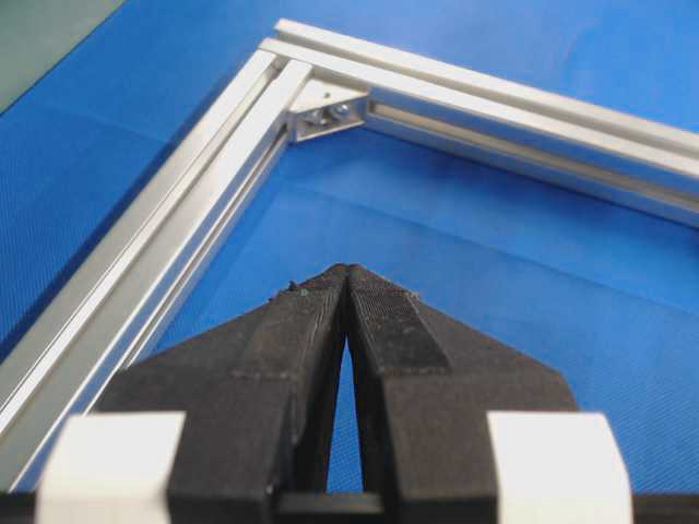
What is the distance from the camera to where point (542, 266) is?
288mm

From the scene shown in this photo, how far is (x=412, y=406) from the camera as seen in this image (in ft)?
0.239

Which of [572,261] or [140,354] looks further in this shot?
[572,261]

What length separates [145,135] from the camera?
0.326m

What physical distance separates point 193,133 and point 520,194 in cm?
14.7

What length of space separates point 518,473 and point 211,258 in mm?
225

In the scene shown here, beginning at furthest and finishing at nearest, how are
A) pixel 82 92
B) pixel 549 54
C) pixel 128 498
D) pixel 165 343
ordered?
pixel 549 54, pixel 82 92, pixel 165 343, pixel 128 498

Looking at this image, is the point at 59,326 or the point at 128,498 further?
the point at 59,326

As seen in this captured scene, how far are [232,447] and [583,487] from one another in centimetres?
3.3

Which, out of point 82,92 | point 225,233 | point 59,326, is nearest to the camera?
point 59,326

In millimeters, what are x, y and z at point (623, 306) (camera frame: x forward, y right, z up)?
(278, 114, -20)

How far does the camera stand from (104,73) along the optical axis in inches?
13.96

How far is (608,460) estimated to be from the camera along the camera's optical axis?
0.066m

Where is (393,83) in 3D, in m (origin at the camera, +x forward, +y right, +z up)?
(0.315, 0.026, 0.079)

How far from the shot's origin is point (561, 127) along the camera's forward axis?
30.1 centimetres

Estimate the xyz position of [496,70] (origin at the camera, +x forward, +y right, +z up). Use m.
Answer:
(0.374, 0.086, 0.101)

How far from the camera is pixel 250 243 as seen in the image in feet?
0.944

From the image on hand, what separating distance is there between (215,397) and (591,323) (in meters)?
0.227

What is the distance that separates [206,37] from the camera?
0.379 metres

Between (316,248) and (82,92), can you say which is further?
(82,92)

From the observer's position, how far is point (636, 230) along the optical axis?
0.996ft

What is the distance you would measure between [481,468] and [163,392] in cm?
3.4

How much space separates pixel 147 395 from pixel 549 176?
271mm
